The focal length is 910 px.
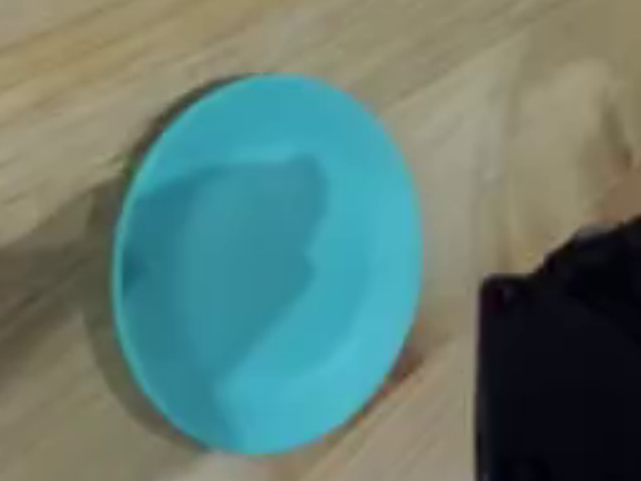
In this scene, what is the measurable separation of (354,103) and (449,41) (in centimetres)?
6.3

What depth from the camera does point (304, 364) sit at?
0.297 m

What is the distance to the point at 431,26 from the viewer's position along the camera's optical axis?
0.332 meters

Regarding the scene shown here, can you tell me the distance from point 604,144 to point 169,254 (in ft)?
0.759

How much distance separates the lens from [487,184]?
356 mm

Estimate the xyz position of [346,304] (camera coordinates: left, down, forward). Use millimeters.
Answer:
(-9, 21, 307)

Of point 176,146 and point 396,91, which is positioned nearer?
point 176,146

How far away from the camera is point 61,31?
0.807 ft

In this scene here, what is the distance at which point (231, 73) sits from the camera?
0.279 m

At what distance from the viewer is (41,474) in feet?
0.821

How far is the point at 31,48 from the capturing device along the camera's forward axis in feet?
0.791

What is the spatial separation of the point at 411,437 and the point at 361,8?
6.08 inches

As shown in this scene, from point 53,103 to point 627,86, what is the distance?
0.279 metres

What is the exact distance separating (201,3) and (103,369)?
10.6cm

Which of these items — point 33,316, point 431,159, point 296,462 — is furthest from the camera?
point 431,159

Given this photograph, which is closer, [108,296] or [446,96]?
[108,296]

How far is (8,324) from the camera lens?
0.794ft

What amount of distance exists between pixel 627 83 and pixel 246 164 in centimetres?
22.6

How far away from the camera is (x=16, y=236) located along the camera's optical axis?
0.242 meters

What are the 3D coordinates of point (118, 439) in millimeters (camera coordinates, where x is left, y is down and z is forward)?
(53, 53, 263)

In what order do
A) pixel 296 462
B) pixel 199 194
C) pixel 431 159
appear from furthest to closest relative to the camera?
pixel 431 159 → pixel 296 462 → pixel 199 194

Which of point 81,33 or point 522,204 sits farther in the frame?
point 522,204

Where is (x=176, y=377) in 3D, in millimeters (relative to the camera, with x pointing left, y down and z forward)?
(39, 37, 266)
